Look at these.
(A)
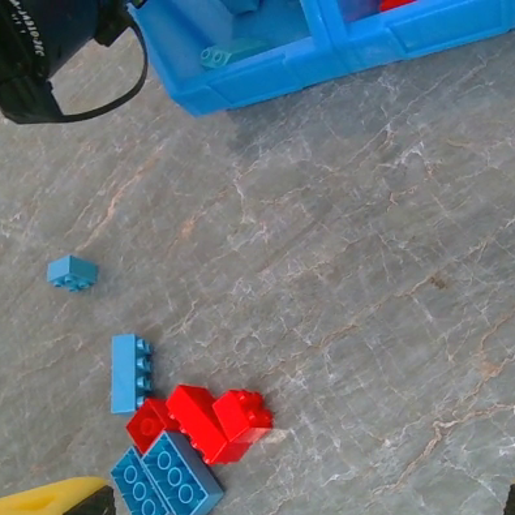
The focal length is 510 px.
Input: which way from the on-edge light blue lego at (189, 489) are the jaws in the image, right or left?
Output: Right
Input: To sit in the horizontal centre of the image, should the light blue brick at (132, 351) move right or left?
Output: Right
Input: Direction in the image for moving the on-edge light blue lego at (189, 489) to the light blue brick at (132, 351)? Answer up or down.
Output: Up
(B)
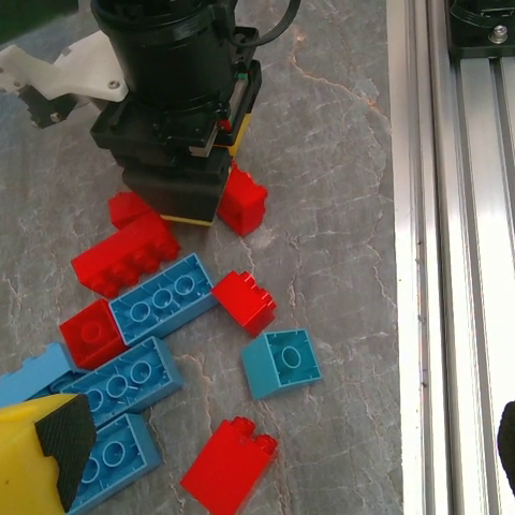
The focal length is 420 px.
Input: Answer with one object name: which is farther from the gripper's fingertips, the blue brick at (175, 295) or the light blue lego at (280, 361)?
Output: The blue brick
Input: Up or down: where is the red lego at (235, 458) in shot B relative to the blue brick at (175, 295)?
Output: Down
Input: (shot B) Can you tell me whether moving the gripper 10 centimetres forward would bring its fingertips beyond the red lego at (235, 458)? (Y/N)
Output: Y
